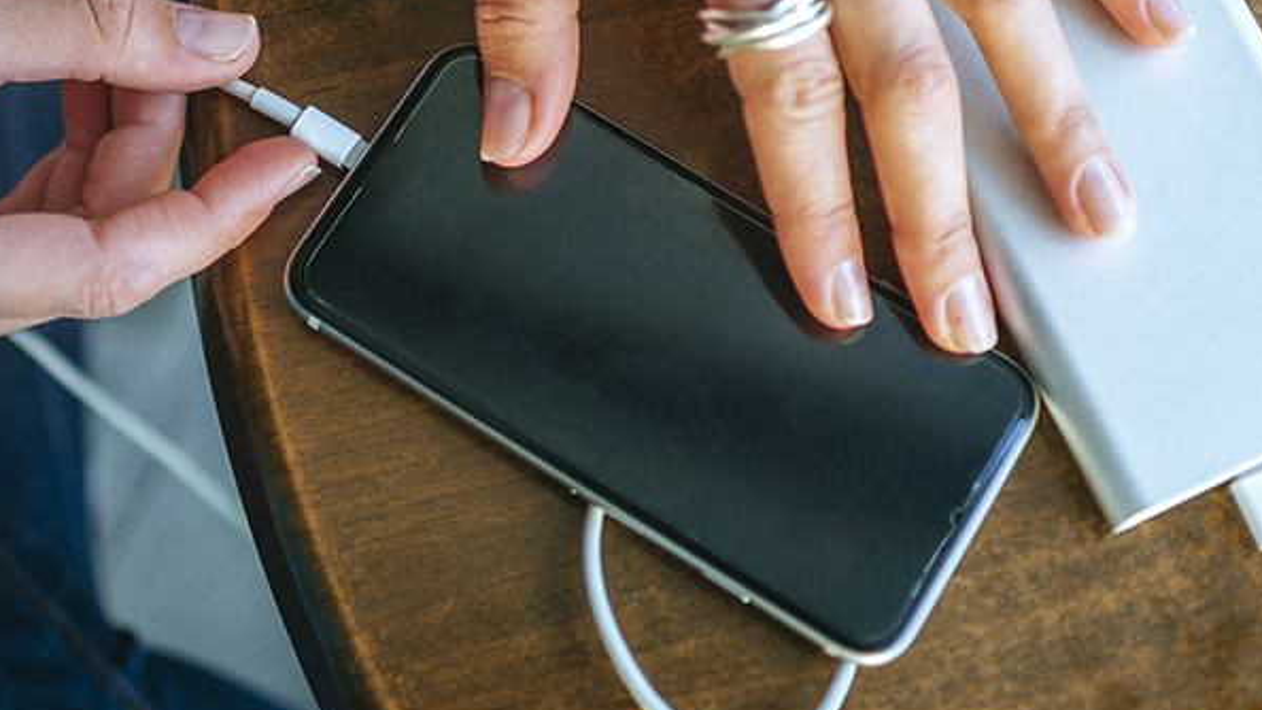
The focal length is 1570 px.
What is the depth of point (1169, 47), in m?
0.32
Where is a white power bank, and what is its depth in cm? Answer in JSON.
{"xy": [1209, 230], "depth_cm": 30.3}
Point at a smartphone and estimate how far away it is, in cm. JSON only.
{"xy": [666, 360], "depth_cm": 31.4}
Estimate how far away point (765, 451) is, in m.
0.31
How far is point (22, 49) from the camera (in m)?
0.34
